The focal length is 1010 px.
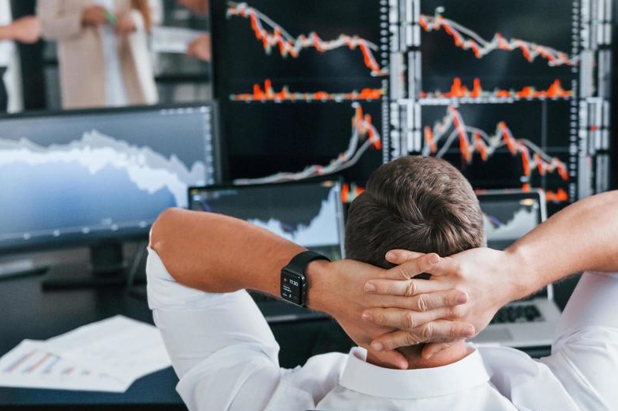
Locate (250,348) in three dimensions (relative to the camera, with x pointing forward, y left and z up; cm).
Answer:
(115, 6, -16)

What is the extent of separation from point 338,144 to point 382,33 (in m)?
0.26

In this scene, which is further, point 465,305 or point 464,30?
point 464,30

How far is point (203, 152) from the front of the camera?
2164 millimetres

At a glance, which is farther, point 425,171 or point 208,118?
point 208,118

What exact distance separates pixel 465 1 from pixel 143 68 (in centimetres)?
223

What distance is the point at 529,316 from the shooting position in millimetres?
1792

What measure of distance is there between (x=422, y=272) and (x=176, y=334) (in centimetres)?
35

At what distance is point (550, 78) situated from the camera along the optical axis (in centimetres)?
209

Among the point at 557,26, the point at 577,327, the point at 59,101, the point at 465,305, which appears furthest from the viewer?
the point at 59,101

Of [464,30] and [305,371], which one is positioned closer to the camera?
[305,371]

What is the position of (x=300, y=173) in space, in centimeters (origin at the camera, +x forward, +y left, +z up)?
(220, 2, 7)

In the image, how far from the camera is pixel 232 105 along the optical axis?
2.18 metres

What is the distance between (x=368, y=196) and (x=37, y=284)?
4.36 feet

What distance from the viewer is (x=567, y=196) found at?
2.15 meters

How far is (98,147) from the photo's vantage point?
2.13 metres

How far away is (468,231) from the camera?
38.1 inches

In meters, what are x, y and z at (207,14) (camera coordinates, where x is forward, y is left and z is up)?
(2.18, 0.22, 0.41)

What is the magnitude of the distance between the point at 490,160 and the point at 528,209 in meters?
0.23

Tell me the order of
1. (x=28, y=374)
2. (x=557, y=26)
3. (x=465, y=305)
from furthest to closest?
(x=557, y=26)
(x=28, y=374)
(x=465, y=305)

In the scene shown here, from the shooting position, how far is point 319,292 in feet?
3.31

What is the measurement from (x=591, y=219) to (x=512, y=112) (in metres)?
1.06

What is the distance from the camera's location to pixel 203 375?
3.67ft
